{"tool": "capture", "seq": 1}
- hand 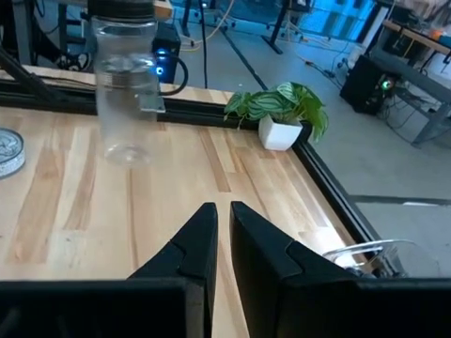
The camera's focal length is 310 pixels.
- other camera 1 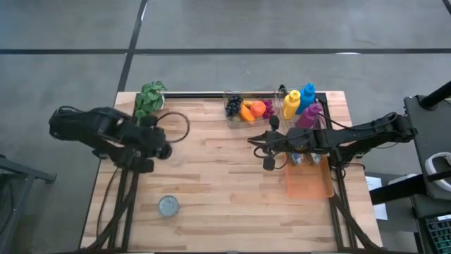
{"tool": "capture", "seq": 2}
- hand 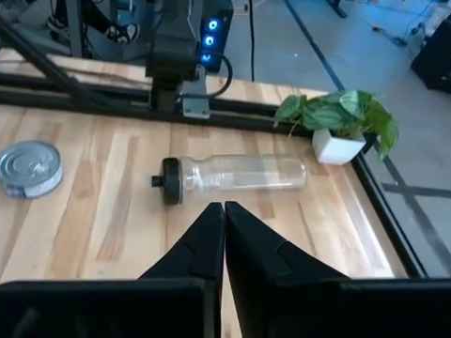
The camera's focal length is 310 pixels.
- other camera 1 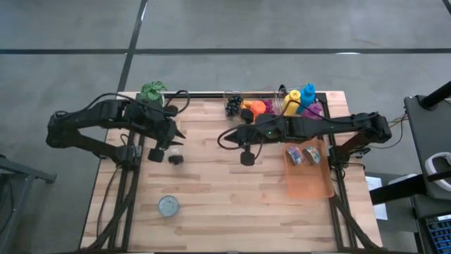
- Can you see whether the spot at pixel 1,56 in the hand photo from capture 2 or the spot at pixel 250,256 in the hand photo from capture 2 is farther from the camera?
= spot at pixel 1,56 in the hand photo from capture 2
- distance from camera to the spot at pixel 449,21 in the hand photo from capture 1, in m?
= 3.1
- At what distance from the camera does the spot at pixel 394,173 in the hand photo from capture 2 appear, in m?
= 2.0
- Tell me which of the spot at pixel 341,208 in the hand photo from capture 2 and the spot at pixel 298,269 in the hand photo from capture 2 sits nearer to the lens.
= spot at pixel 298,269 in the hand photo from capture 2
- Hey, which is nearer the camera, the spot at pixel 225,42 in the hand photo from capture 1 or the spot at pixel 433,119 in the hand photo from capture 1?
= spot at pixel 433,119 in the hand photo from capture 1
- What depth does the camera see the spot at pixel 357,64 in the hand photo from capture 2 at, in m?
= 3.1
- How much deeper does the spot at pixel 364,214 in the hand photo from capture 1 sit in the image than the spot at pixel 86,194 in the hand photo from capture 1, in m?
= 1.6
